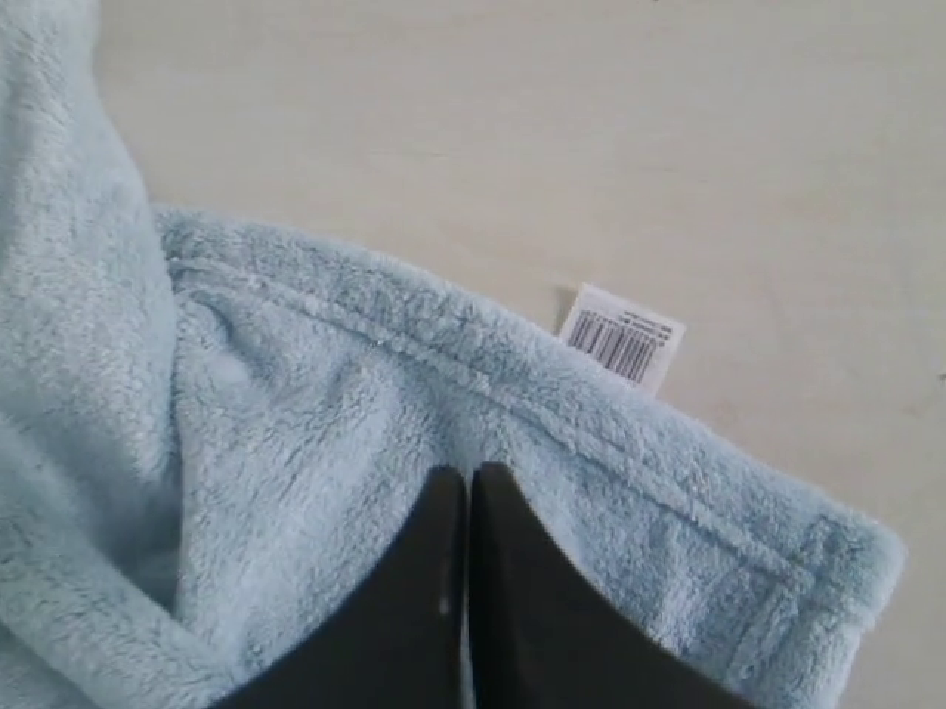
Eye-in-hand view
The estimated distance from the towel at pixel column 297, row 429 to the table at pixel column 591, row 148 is 117 mm.
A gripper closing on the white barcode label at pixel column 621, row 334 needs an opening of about 19 mm.
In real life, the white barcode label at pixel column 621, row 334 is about 30 mm long.
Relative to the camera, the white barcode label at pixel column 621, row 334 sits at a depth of 199 mm.
